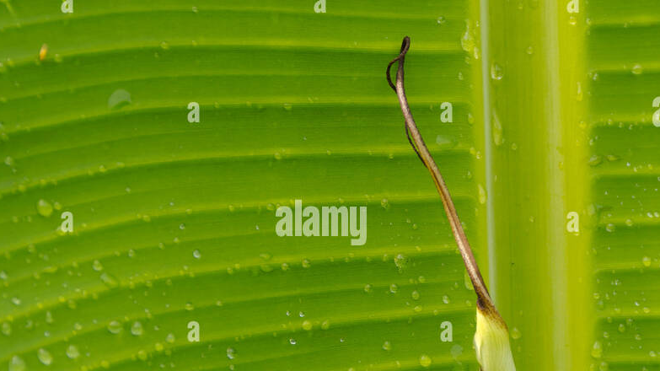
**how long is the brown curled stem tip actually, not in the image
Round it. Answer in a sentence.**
Based on the photo, the length of the brown curled stem tip is estimated at 0.06 m.

